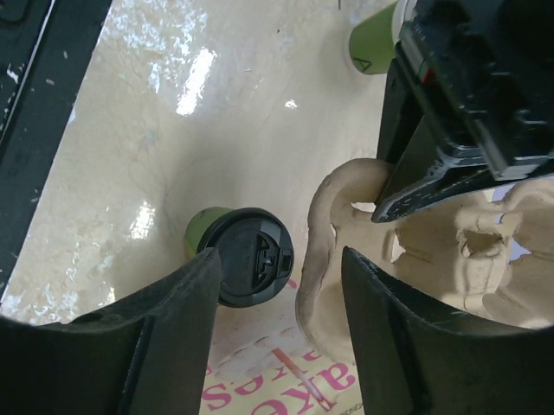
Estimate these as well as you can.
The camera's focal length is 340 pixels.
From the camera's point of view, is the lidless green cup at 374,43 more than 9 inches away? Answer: yes
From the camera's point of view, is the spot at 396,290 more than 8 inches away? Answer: no
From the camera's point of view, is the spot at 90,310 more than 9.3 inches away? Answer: yes
